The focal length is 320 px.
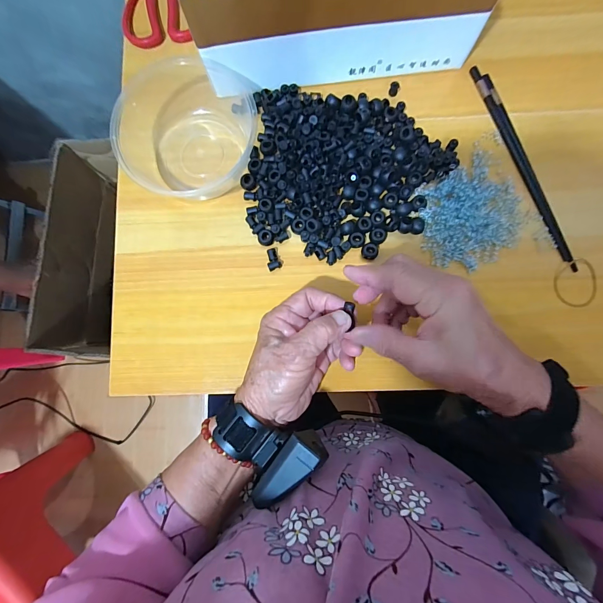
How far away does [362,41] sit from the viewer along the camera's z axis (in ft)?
1.12

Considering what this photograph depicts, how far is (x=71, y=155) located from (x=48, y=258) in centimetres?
21.5

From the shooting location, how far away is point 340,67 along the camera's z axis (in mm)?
359

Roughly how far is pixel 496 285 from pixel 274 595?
12.93 inches

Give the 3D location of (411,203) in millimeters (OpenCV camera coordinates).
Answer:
(117, -105, 343)

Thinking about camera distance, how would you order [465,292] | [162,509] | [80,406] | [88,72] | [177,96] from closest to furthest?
1. [465,292]
2. [162,509]
3. [177,96]
4. [88,72]
5. [80,406]

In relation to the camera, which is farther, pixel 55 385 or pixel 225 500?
pixel 55 385

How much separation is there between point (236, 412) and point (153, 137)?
328 mm

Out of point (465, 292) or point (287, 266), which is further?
point (287, 266)

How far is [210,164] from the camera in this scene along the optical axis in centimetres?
37.1

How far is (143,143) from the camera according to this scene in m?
0.37

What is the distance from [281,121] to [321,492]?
1.217 feet

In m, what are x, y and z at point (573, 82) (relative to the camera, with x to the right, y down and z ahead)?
(0.317, -0.255, 0.378)

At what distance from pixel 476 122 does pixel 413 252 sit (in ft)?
0.55

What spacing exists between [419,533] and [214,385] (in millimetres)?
218

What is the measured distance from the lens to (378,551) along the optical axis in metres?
0.21

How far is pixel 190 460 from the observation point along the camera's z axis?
0.26m

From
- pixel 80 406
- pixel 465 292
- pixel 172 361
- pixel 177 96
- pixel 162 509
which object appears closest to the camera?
pixel 465 292

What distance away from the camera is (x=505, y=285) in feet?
1.11

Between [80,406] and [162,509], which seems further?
[80,406]

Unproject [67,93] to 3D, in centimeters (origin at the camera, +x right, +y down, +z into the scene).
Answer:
(-50.5, -44.7, 68.8)

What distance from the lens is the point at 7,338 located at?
34.75 inches

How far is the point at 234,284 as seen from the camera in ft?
1.15
